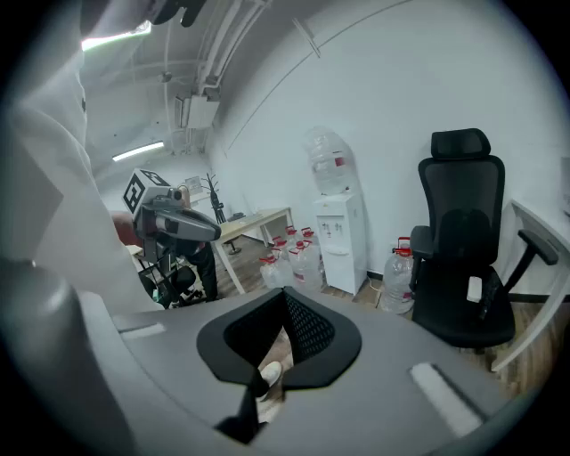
viewer distance to the surface at column 348, row 237	87.2 cm
depth of the surface at column 272, row 280	107.6 cm
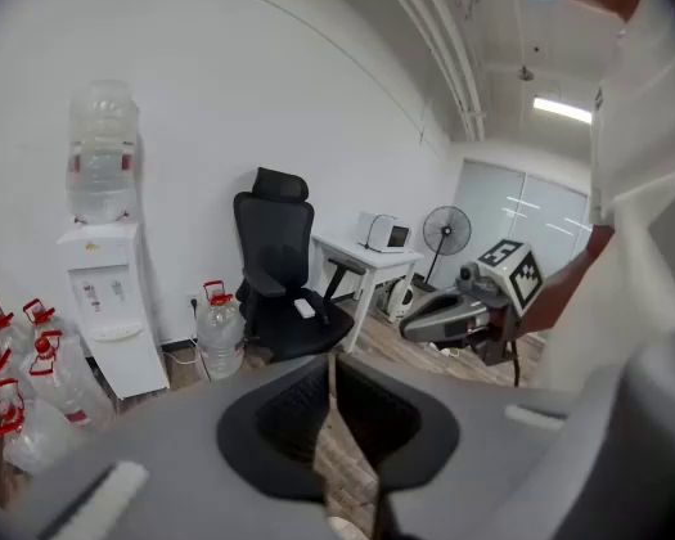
viewer distance to the surface at column 464, row 183	257.0 cm
depth of the surface at column 292, row 228	107.0 cm
